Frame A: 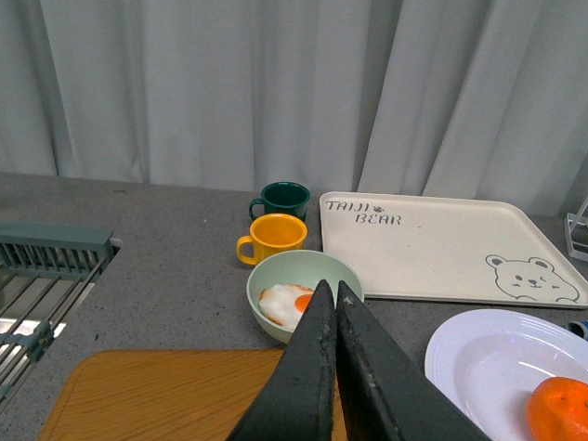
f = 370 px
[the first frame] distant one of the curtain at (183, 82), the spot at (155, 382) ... The curtain at (183, 82)
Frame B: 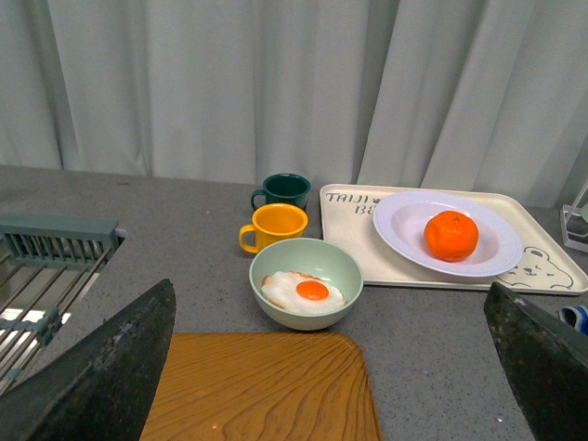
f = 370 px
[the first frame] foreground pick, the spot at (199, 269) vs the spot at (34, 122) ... The spot at (199, 269)
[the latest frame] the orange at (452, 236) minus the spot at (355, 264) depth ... 7.1 centimeters
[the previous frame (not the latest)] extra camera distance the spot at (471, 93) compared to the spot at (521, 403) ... 21.5 centimeters
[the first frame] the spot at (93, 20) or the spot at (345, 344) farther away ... The spot at (93, 20)
